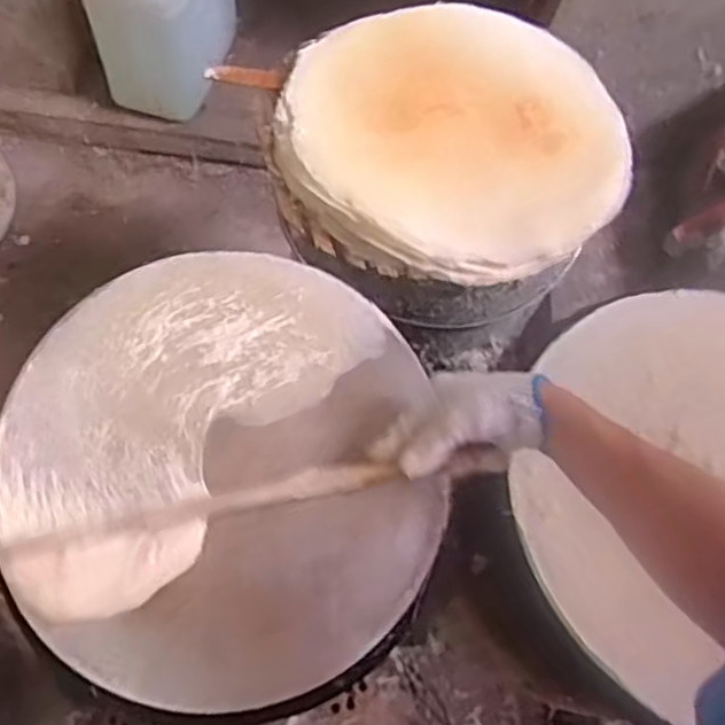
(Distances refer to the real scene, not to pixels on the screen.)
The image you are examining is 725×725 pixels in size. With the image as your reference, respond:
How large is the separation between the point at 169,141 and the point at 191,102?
0.516 ft

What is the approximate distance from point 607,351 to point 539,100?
0.348m

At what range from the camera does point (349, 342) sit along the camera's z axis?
2.316ft

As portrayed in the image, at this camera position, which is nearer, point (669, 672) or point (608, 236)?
point (669, 672)

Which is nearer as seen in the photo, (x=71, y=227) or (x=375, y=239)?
(x=375, y=239)

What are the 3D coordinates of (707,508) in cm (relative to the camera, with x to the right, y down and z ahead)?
(21.0, 8.7, 50.6)

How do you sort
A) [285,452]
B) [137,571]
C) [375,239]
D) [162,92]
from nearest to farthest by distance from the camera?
[137,571]
[285,452]
[375,239]
[162,92]

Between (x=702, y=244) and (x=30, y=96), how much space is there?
1.437 metres

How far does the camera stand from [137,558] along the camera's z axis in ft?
1.953

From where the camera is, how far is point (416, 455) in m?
0.605

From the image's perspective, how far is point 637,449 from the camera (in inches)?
21.30

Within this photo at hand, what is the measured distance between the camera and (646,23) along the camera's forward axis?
1326mm

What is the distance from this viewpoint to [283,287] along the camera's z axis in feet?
2.380

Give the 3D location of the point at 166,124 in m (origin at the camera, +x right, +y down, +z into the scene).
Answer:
(-0.447, -0.545, 1.627)

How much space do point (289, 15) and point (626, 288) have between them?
113.5 centimetres

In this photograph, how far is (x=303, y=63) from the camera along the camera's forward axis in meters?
0.872

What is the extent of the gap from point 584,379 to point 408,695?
804mm

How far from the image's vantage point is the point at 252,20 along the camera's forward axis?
1899 millimetres

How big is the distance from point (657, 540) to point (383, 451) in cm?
20.1

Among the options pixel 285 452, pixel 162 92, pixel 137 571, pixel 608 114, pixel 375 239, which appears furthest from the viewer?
pixel 162 92

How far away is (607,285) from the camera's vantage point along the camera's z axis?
1574 mm

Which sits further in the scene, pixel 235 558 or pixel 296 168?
pixel 296 168

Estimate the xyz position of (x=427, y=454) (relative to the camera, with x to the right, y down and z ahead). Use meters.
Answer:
(0.047, 0.069, 0.602)
